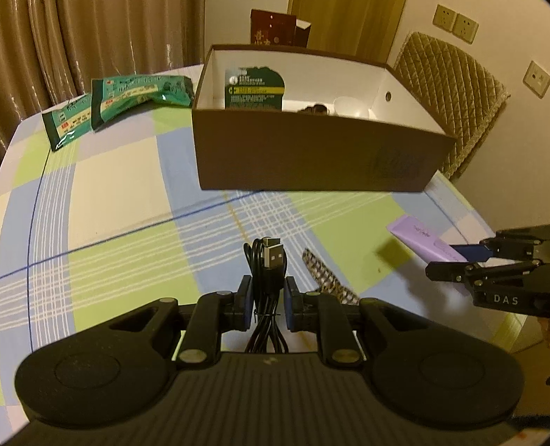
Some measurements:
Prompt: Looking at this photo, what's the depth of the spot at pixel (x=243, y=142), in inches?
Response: 10.5 in.

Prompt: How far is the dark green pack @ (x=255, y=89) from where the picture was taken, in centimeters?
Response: 35.9 cm.

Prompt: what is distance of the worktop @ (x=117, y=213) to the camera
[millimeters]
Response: 287 mm.

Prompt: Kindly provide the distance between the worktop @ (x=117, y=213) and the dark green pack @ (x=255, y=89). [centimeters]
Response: 26.5 cm.

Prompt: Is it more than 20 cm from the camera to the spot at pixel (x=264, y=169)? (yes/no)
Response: Yes.

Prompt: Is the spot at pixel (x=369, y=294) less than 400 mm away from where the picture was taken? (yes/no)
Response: Yes.

